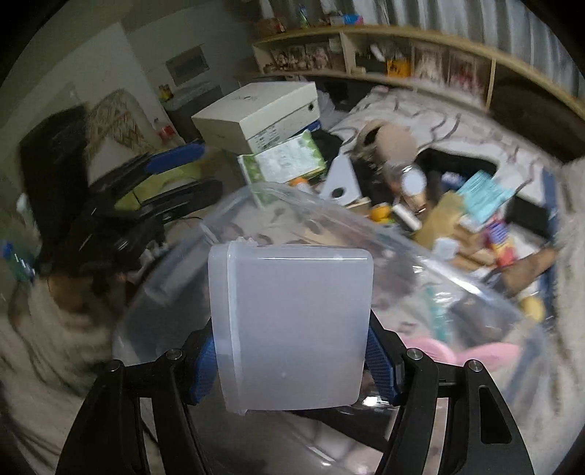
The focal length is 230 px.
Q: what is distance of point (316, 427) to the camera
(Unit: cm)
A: 25.7
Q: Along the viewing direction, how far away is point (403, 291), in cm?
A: 33.1
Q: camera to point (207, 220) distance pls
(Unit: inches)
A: 8.9
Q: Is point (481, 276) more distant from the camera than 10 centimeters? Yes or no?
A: Yes
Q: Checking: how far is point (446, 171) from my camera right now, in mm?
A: 387
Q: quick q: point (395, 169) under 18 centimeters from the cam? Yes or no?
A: No
